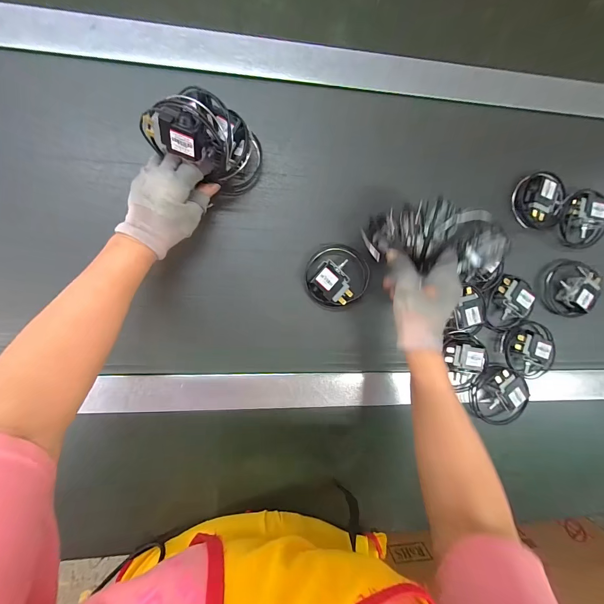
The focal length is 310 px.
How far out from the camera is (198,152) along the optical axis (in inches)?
12.17

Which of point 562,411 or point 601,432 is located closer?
point 601,432

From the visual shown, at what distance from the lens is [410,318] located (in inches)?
13.01

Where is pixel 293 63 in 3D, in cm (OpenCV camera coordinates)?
(-1.2, -30.8, 39.6)

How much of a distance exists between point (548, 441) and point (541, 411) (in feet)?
0.396

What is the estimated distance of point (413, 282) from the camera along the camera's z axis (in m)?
0.335

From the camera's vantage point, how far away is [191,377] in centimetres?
40.6

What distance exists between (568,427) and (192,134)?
58.56 inches

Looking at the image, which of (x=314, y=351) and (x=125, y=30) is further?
(x=314, y=351)

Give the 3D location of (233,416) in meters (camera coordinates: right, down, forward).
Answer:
(-0.093, 0.157, 0.419)

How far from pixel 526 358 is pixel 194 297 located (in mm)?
512

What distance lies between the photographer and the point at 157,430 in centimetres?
46.1

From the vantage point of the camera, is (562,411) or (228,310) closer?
(228,310)

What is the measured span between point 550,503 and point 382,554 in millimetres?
1340

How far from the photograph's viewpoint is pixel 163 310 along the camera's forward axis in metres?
0.473

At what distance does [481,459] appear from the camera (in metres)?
0.308

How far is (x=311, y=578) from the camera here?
202mm

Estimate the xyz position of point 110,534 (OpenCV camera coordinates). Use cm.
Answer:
(-25.1, 30.6, 40.3)

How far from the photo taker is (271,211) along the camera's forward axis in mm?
462

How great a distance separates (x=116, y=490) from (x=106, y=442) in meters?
0.067

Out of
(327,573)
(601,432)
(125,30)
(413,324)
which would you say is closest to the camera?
(327,573)

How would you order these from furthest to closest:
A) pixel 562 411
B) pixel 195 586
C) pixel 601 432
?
1. pixel 562 411
2. pixel 601 432
3. pixel 195 586

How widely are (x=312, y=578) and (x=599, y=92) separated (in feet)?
2.198
